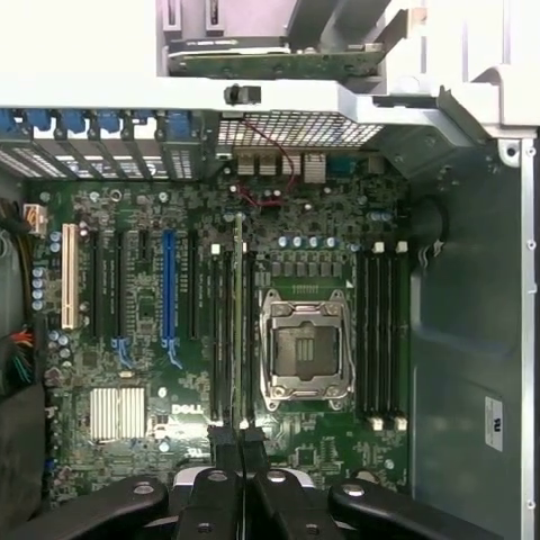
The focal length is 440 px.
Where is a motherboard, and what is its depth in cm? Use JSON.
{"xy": [227, 298], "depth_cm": 37.5}
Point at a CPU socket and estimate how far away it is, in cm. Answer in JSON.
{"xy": [307, 362], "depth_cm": 37.6}
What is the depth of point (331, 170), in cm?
37.4
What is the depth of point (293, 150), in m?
0.346
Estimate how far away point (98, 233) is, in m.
0.365
